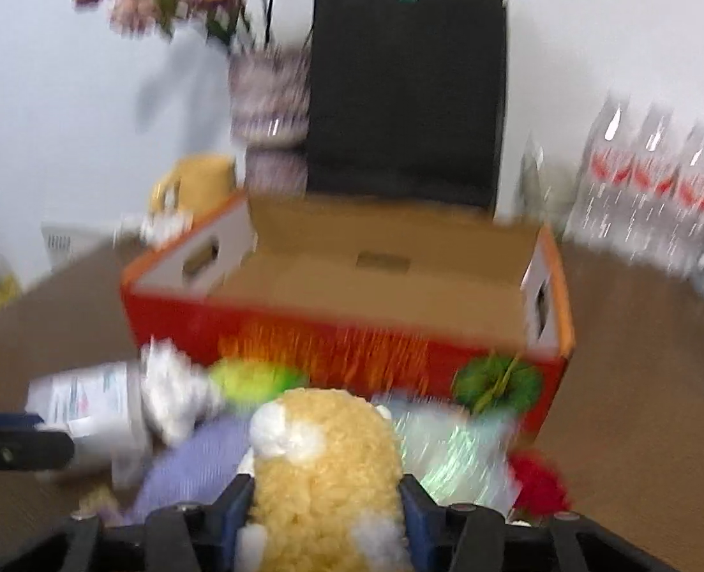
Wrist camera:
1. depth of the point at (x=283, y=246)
About 55.5 cm.
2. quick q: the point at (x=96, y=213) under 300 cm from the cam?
yes
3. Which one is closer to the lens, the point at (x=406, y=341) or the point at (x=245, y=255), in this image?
That would be the point at (x=406, y=341).
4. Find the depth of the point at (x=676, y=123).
I'd say 51.6 cm.
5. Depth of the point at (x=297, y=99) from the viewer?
Around 65.5 cm.
